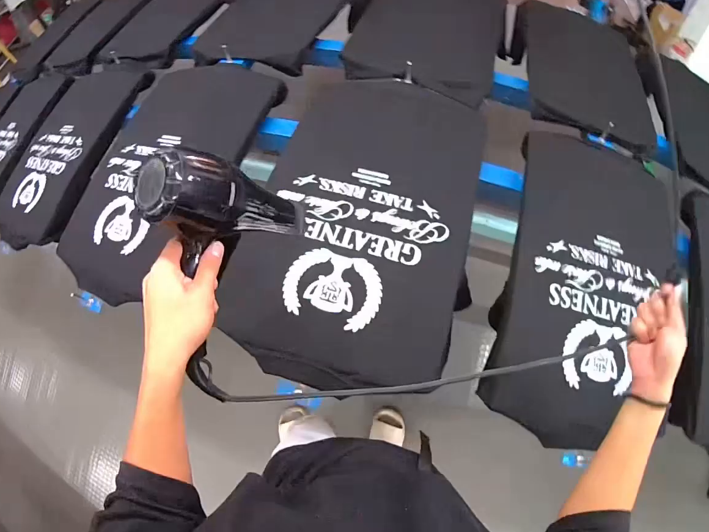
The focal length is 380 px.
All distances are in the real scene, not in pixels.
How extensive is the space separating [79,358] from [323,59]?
163.8 cm

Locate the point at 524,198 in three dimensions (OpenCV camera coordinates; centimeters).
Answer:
(35.4, -14.0, 71.9)

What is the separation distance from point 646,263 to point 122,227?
115.7 cm

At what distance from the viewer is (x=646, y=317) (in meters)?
0.344

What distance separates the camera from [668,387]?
301 millimetres

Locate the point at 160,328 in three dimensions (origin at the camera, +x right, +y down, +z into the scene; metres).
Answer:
(-0.173, 0.055, 0.299)

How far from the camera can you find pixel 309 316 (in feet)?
2.090

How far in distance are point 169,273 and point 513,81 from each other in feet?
3.241

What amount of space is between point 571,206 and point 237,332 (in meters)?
0.702

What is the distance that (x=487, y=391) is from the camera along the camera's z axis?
594 mm

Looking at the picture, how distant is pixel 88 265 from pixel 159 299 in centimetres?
61.8

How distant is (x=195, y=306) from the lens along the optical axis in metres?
0.320

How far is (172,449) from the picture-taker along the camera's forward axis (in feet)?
0.970

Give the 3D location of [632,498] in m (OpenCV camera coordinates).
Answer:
(0.330, 0.280, 0.291)

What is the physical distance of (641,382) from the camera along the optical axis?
325mm

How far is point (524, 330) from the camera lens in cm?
60.9

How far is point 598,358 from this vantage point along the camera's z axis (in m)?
0.569

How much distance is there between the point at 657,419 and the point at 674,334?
101 millimetres
